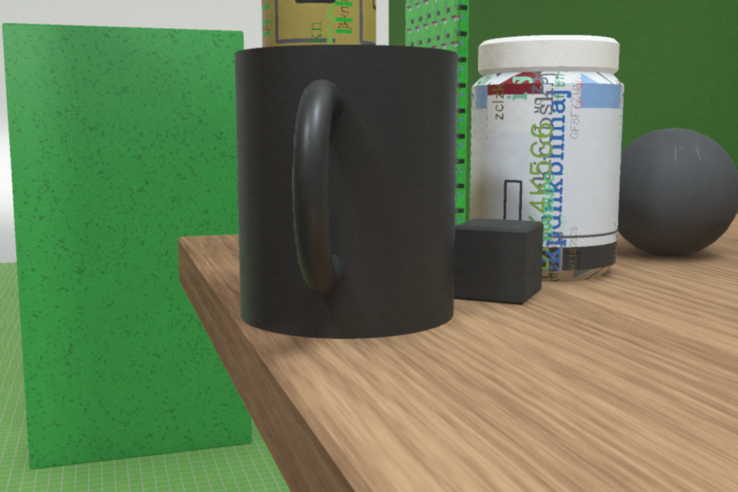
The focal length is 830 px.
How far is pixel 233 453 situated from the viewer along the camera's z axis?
1907 millimetres

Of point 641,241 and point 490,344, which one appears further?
point 641,241

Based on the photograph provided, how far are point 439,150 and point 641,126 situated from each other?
341.8cm

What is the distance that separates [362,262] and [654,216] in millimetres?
203

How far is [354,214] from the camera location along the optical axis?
0.872 ft

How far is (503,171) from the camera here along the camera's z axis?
1.198 ft

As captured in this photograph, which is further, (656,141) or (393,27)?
(393,27)

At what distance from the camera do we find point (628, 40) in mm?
3509

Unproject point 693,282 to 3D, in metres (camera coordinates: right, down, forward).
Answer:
(0.143, 0.016, 0.368)

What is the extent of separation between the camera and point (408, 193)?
0.271m

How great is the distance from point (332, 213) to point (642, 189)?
208 millimetres

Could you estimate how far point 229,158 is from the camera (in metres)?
1.855

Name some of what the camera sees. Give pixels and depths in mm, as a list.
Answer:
- jar (550,145): 355 mm
- mug (367,188): 265 mm

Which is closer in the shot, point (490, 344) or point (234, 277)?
point (490, 344)

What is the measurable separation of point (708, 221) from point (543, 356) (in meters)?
0.198

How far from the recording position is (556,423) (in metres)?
0.195

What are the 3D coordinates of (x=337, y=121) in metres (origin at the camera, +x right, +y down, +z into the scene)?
(-0.010, -0.039, 0.261)

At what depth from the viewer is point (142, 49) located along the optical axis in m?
1.766
